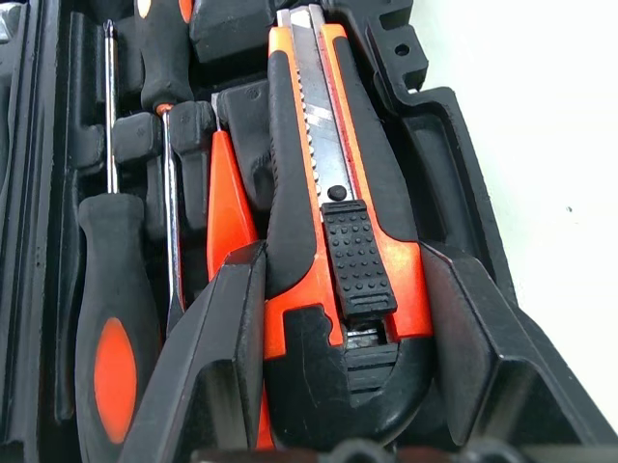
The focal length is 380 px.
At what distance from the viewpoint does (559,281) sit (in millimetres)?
114

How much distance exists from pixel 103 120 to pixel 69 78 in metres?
0.021

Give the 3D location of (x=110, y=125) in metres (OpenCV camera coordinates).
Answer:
(-0.077, -0.042, 0.146)

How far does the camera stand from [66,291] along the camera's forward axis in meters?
0.121

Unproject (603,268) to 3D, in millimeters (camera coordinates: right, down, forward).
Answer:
(88, 11, 113)

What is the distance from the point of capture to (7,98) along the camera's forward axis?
0.493ft

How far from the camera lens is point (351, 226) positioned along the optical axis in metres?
0.089

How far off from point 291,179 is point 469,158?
0.182 ft

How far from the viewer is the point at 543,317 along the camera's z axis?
112mm

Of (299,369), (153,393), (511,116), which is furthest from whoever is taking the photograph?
(511,116)

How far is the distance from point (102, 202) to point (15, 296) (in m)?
0.039

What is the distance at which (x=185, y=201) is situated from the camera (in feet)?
0.429

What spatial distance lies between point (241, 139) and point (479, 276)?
0.292 feet

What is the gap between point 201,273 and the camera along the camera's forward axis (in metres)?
0.124

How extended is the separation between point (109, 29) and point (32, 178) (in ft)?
0.262

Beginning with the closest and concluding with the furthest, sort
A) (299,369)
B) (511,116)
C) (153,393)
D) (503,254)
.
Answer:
(153,393), (299,369), (503,254), (511,116)

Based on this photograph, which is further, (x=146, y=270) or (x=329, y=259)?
(x=146, y=270)

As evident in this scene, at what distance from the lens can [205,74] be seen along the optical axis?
0.158 metres

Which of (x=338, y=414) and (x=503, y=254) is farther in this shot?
(x=503, y=254)

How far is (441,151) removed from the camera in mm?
120

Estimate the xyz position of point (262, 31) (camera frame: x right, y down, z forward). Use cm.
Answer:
(-1.9, -8.0, 14.9)

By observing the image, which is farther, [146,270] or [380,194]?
[146,270]

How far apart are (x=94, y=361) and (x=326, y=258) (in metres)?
0.072
